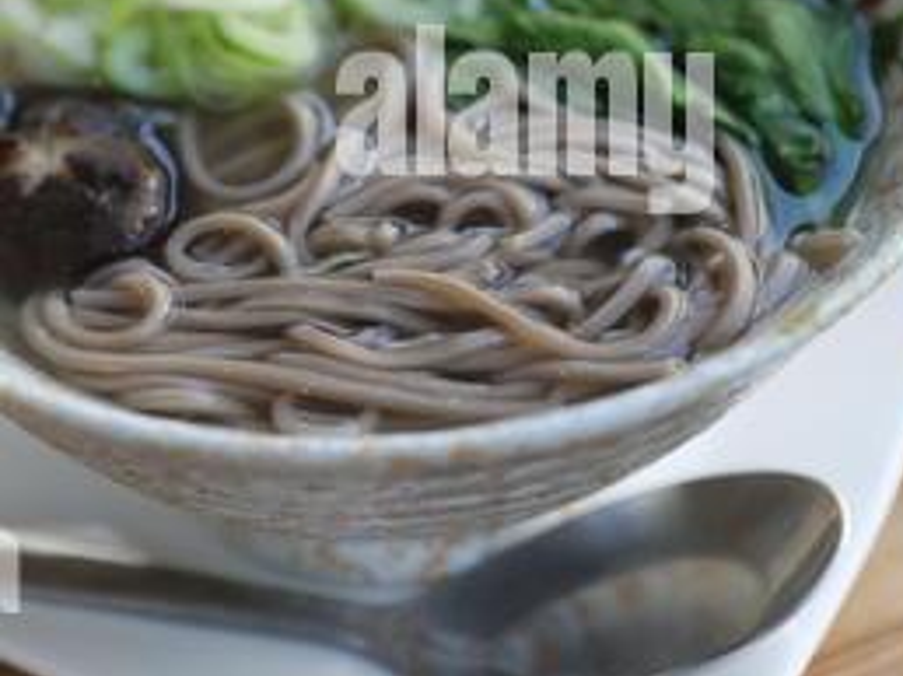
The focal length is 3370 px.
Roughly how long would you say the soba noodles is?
135 millimetres
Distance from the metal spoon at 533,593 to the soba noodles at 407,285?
54 millimetres
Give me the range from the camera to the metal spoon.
533 millimetres
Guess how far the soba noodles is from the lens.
546 millimetres
